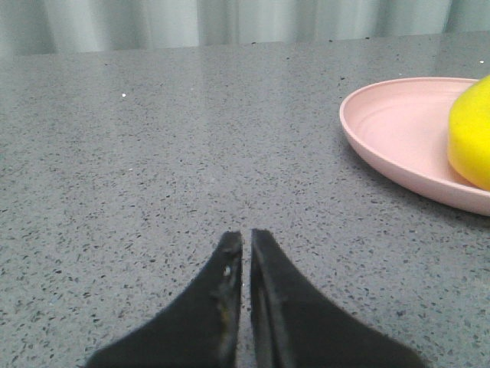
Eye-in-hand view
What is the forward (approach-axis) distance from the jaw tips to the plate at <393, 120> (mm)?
208 millimetres
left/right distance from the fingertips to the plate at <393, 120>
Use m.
0.126 metres right
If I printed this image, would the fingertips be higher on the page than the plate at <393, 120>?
no
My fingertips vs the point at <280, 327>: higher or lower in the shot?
higher
